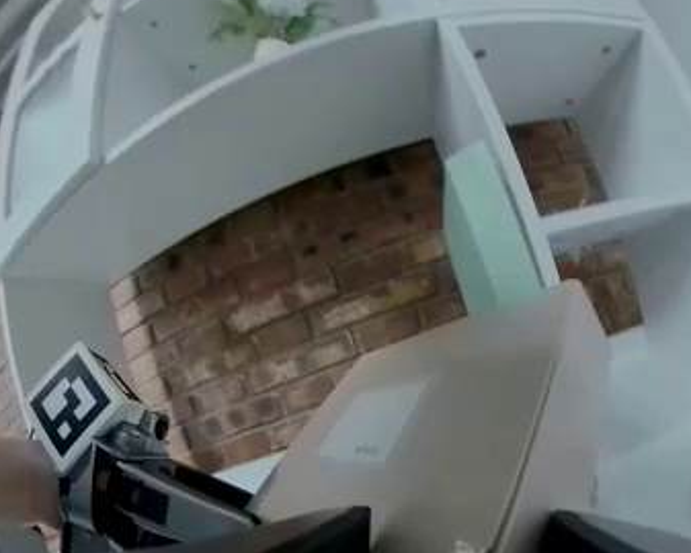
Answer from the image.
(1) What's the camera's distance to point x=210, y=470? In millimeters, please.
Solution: 611 millimeters.
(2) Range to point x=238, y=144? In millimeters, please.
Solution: 434 millimeters.
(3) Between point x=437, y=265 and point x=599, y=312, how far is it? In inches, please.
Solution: 13.2 inches.
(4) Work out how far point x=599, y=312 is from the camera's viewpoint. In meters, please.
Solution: 0.461 meters.
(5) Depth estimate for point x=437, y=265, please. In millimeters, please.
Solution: 551 millimeters.
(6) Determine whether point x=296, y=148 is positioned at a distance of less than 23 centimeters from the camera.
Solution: No.
